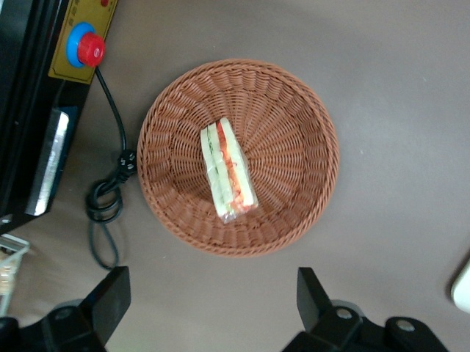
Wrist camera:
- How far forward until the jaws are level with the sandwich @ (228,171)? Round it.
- 22 centimetres
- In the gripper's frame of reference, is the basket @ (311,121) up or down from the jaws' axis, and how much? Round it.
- up 9 centimetres
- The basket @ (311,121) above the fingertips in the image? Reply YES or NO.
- YES
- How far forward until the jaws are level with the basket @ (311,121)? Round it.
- 26 centimetres
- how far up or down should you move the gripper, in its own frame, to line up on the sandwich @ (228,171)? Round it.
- up 3 centimetres
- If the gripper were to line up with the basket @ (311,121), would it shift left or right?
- right
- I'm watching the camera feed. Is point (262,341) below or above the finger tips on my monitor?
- below
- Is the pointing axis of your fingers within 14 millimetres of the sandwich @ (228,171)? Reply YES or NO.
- NO
